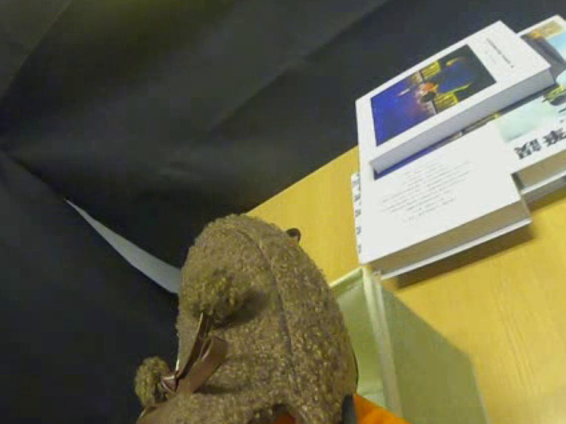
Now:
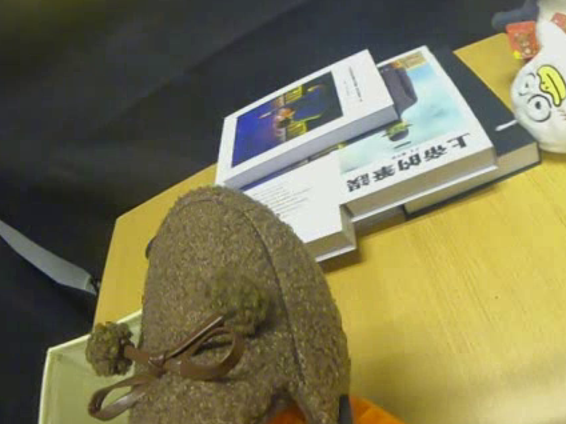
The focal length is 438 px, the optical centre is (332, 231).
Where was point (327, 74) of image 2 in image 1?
[463, 47]
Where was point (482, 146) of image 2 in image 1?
out of view
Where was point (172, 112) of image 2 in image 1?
[294, 102]
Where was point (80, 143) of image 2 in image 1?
[196, 141]
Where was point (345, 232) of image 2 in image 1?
[517, 205]
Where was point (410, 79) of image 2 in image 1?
[553, 46]
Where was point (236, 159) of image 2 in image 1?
[380, 138]
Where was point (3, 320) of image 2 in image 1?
[104, 326]
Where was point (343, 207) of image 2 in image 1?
[514, 176]
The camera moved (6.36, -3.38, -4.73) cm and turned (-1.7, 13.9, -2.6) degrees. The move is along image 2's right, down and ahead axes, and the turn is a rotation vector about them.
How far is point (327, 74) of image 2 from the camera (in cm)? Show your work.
In image 1: (463, 47)
Lens distortion: too large to triangulate
Depth ≈ 55.6 cm
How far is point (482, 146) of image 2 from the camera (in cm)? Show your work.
In image 1: out of view, so can't triangulate
Depth ≈ 39.6 cm
